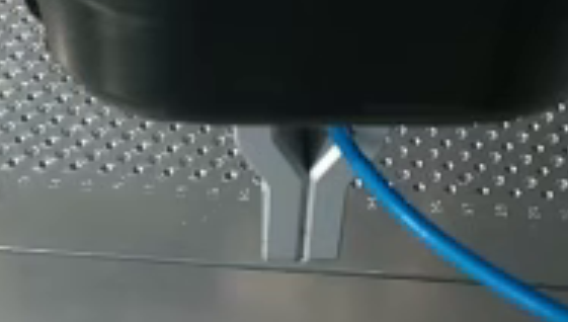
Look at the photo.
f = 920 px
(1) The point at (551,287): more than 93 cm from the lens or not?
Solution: no
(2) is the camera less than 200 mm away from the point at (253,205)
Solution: no
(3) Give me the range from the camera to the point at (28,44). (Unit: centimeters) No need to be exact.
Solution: 66 cm
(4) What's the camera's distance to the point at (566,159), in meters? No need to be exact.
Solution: 0.61 m
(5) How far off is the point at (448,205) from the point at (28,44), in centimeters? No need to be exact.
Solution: 32 cm
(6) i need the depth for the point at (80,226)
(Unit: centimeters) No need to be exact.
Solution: 55 cm
